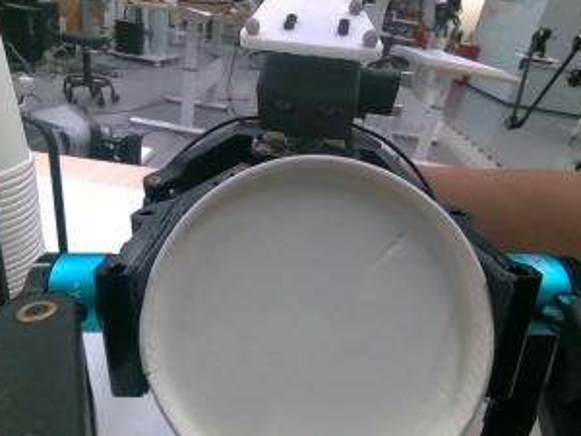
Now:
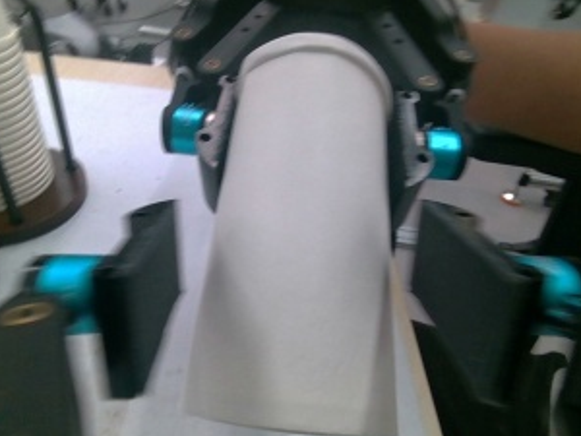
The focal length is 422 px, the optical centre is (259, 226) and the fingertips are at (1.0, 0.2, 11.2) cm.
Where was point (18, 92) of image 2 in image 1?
[27, 208]
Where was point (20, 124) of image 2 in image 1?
[26, 237]
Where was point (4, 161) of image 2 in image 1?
[7, 271]
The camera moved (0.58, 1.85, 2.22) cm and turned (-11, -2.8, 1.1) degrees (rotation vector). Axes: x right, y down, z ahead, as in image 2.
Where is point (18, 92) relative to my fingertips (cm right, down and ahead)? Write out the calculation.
Same point in image 1: (27, 208)
Lens distortion: small
Corrected for the turn = (27, 208) rotated by (11, 2.8, -1.1) degrees = (47, 131)
Shift in y = 131 - 92 = 39 px
Pixels from centre = 131 - 226 = -95 px
Depth = (focal length × move down - pixels from centre × move ahead) / shift = (422 × 1.85 - (-95) × 2.22) / 39 = (780.7 - (-210.9)) / 39 = 991.6 / 39 = 25.4 cm
Right of the camera ≈ -14.7 cm
Down from the camera ≈ -8.2 cm
From the fingertips = (right, down, depth) - fingertips = (-14.7, -8.2, 25.4) - (1.0, 0.2, 11.2) = (-15.7, -8.4, 14.2) cm
Between the fingers? no
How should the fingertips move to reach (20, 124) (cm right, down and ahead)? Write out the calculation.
Same point in image 1: (26, 237)
Lens distortion: small
Corrected for the turn = (26, 237) rotated by (11, 2.8, -1.1) degrees = (49, 160)
Shift in y = 160 - 124 = 36 px
Pixels from centre = 160 - 226 = -66 px
Depth = (focal length × move down - pixels from centre × move ahead) / shift = (422 × 1.85 - (-66) × 2.22) / 36 = (780.7 - (-146.52)) / 36 = 927.22 / 36 = 25.8 cm
Right of the camera ≈ -14.8 cm
Down from the camera ≈ -6.3 cm
From the fingertips = (right, down, depth) - fingertips = (-14.8, -6.3, 25.8) - (1.0, 0.2, 11.2) = (-15.8, -6.5, 14.6) cm
Between the fingers? no
